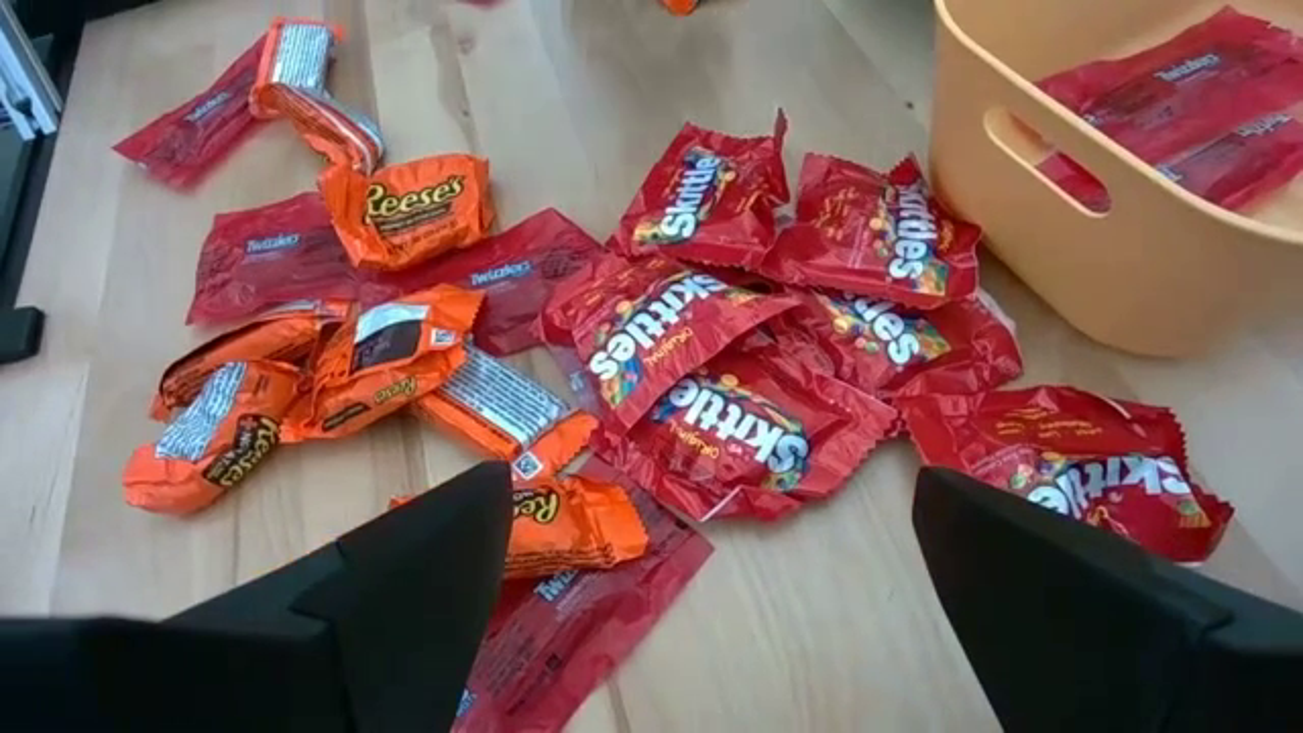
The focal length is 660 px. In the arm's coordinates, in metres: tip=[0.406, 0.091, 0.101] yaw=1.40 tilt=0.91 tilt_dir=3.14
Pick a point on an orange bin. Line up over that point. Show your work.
Orange bin: pixel (1161, 271)
Where the gripper would land: (761, 608)
Gap right in the image: about 0.118 m
Gap up in the image: about 0.077 m
Image right, in the arm's axes = (cos(yaw), sin(yaw)) = (cos(1.40), sin(1.40)) = (0.170, 0.985)
Image up, in the arm's axes = (-sin(yaw), cos(yaw)) = (-0.985, 0.170)
Move = gap right * image right + gap up * image up = 0.118 * (0.170, 0.985) + 0.077 * (-0.985, 0.170) = (-0.056, 0.129) m
New position = tip + move = (0.406, 0.091) + (-0.056, 0.129) = (0.350, 0.220) m
Distance to move = sqrt((-0.056)^2 + 0.129^2) = 0.141 m
Lined up before the move (within 0.02 m)? 0.141 >= 0.02, so no
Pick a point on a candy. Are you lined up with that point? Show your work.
Candy: pixel (699, 216)
Where the gripper would land: (761, 608)
Gap right in the image: about -0.011 m
Gap up in the image: about 0.141 m
Image right, in the arm's axes = (cos(yaw), sin(yaw)) = (cos(1.40), sin(1.40)) = (0.170, 0.985)
Image up, in the arm's axes = (-sin(yaw), cos(yaw)) = (-0.985, 0.170)
Move = gap right * image right + gap up * image up = -0.011 * (0.170, 0.985) + 0.141 * (-0.985, 0.170) = (-0.141, 0.013) m
New position = tip + move = (0.406, 0.091) + (-0.141, 0.013) = (0.265, 0.104) m
Distance to move = sqrt((-0.141)^2 + 0.013^2) = 0.142 m
Lined up (within 0.02 m)? 0.142 >= 0.02, so no
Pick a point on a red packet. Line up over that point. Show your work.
Red packet: pixel (1073, 448)
Where the gripper would land: (761, 608)
Gap right in the image: about 0.095 m
Gap up in the image: about 0.041 m
Image right, in the arm's axes = (cos(yaw), sin(yaw)) = (cos(1.40), sin(1.40)) = (0.170, 0.985)
Image up, in the arm's axes = (-sin(yaw), cos(yaw)) = (-0.985, 0.170)
Move = gap right * image right + gap up * image up = 0.095 * (0.170, 0.985) + 0.041 * (-0.985, 0.170) = (-0.024, 0.101) m
New position = tip + move = (0.406, 0.091) + (-0.024, 0.101) = (0.382, 0.192) m
Distance to move = sqrt((-0.024)^2 + 0.101^2) = 0.104 m
Lined up before the move (within 0.02 m)? 0.104 >= 0.02, so no
